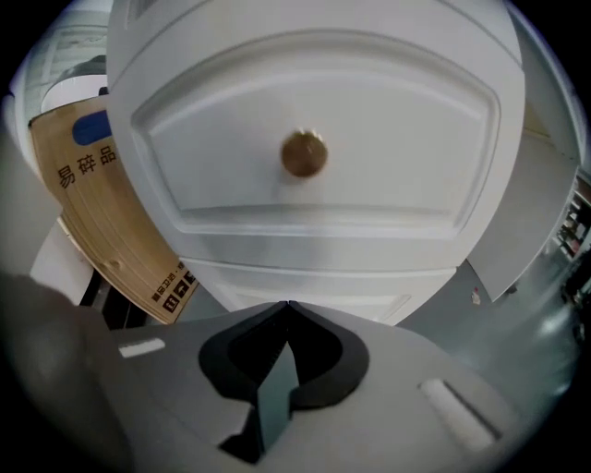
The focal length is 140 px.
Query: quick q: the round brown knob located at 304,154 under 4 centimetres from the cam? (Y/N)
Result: N.
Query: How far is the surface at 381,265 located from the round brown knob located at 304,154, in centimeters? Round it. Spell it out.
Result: Twelve centimetres.
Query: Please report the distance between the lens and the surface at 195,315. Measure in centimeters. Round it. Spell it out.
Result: Thirty-seven centimetres.
